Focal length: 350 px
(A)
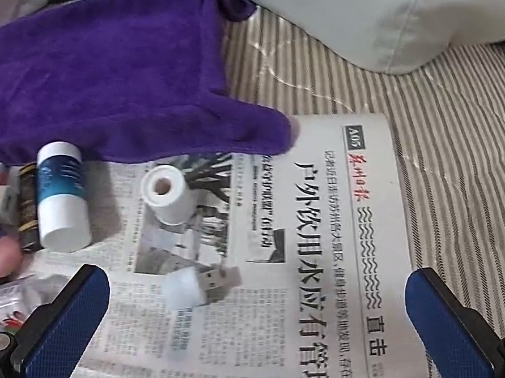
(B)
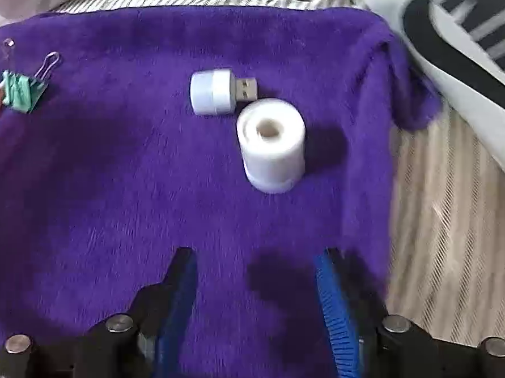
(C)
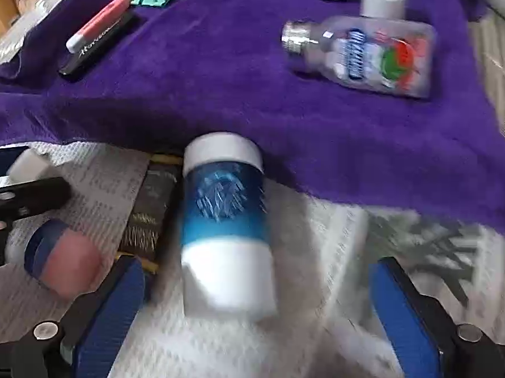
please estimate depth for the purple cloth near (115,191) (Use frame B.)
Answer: 17.4 centimeters.
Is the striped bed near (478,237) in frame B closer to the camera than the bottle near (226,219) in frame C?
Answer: No.
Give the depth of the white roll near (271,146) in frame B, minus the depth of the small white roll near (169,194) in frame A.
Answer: -6.1 centimeters.
